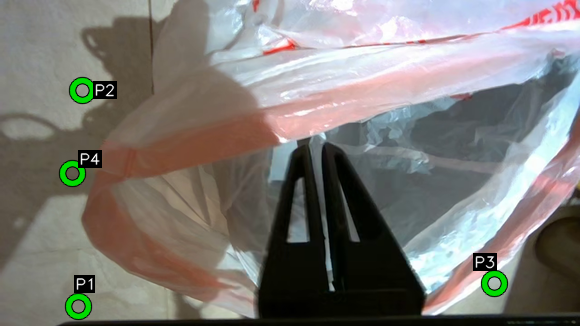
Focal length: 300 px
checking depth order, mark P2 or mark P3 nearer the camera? Mark P2 is closest.
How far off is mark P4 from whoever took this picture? Somewhere near 383 millimetres.
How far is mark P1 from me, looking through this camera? It's roughly 433 millimetres from the lens.
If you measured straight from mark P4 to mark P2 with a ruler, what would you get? Just about 109 millimetres.
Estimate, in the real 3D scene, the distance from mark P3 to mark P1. ~846 millimetres
